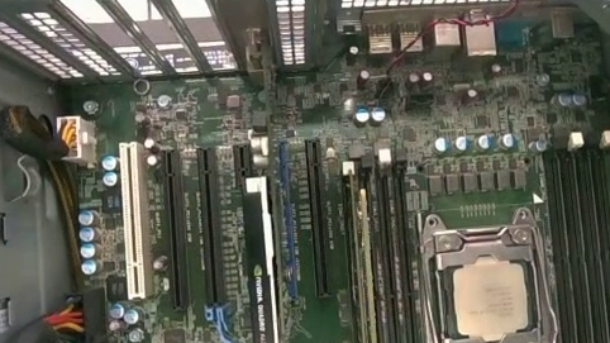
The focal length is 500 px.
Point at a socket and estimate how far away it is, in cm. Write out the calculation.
Position in the image: (491, 295)
Endpoints: (425, 304), (548, 288)
Size in the image = sqrt((548 - 425)^2 + (304 - 288)^2) = 124 px
Real size ≈ 7.5 cm
Distance from the camera = focal length * real size / size in the image = 500 * 7.5 / 124 = 30.2 cm
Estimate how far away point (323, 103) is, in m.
0.298
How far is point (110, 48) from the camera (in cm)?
24.1
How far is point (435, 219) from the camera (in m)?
0.298
